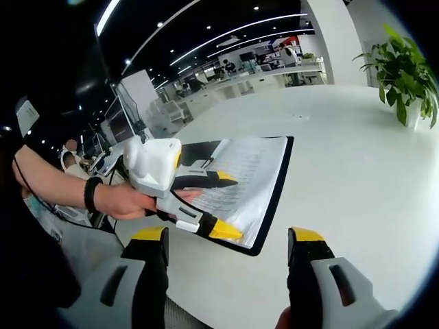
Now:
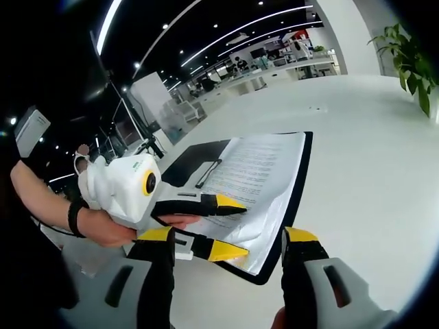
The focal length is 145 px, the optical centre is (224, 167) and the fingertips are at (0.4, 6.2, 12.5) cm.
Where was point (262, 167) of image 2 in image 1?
[249, 165]
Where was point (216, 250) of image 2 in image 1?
[217, 225]
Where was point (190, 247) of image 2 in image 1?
[198, 220]
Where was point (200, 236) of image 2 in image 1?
[206, 214]
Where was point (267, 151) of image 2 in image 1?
[253, 152]
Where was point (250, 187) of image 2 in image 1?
[239, 180]
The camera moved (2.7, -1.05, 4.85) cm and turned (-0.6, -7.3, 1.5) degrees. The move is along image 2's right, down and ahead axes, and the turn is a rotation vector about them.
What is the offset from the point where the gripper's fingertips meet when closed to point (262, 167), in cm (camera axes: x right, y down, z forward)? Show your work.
Match in image 1: (249, 165)
Lens distortion: small
Without the rotation = (249, 165) rotated by (0.6, 7.3, -1.5) degrees = (268, 162)
Shift in x = 268 - 262 = 6 px, too small to triangulate
Estimated depth ≈ 27.1 cm
Right of the camera = (x - centre x) * depth / focal length = (262 - 224) * 27.1 / 145 = 7.1 cm
Down from the camera = (y - centre y) * depth / focal length = (167 - 167) * 27.1 / 145 = 0.0 cm
From the fingertips = (right, down, depth) - fingertips = (7.1, 0.0, 27.1) - (0.4, 6.2, 12.5) = (6.7, -6.2, 14.6) cm
Between the fingers? no
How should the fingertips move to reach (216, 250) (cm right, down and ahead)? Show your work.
Match in image 1: (217, 225)
Lens distortion: too large to triangulate
Estimated depth ≈ 14.2 cm
Right of the camera ≈ -0.9 cm
Down from the camera ≈ 9.2 cm
From the fingertips = (right, down, depth) - fingertips = (-0.9, 9.2, 14.2) - (0.4, 6.2, 12.5) = (-1.3, 3.0, 1.7) cm
Between the fingers? no
